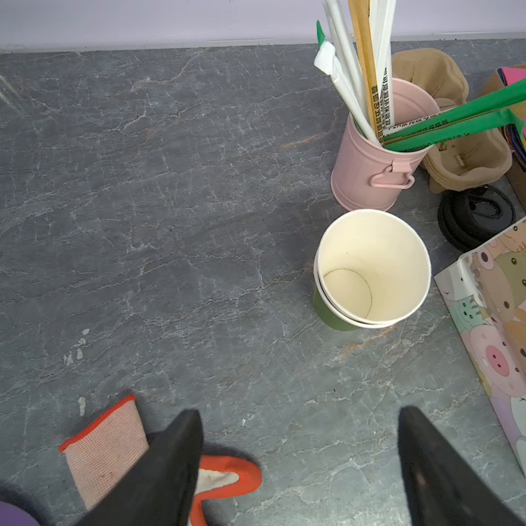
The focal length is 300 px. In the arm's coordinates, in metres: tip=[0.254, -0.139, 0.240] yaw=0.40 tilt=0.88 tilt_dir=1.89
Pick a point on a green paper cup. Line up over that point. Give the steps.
Green paper cup: at (370, 268)
Spot straight below the gripper: (273, 404)
Error right in the image ≈ 0.097 m
Error up in the image ≈ 0.123 m
Image right, in the arm's axes = (cos(yaw), sin(yaw)) = (cos(0.40), sin(0.40)) = (0.921, 0.389)
Image up, in the arm's axes = (-sin(yaw), cos(yaw)) = (-0.389, 0.921)
Move = error right · image right + error up · image up = 0.097 · (0.921, 0.389) + 0.123 · (-0.389, 0.921) = (0.041, 0.151) m
Target = tip + move = (0.254, -0.139) + (0.041, 0.151) = (0.295, 0.012) m
Distance to move = √(0.041² + 0.151²) = 0.156 m
Lined up already (within 0.02 m)? 0.156 ≥ 0.02, so no
